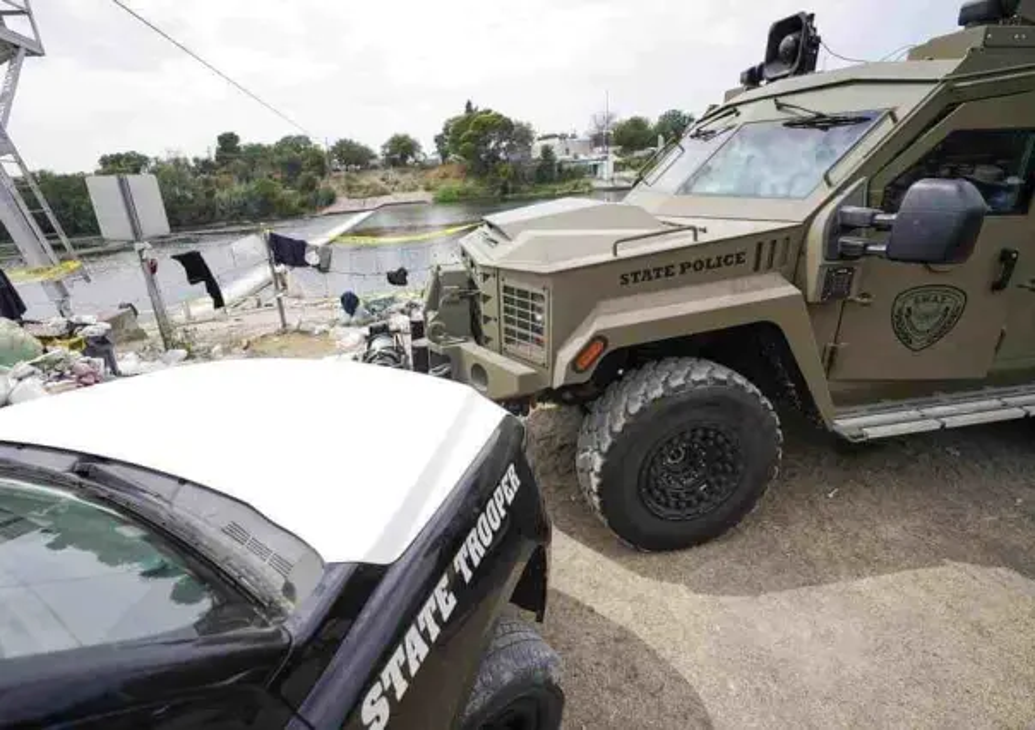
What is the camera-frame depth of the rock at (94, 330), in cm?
600.4
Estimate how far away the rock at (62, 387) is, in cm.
489.6
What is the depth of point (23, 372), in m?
4.98
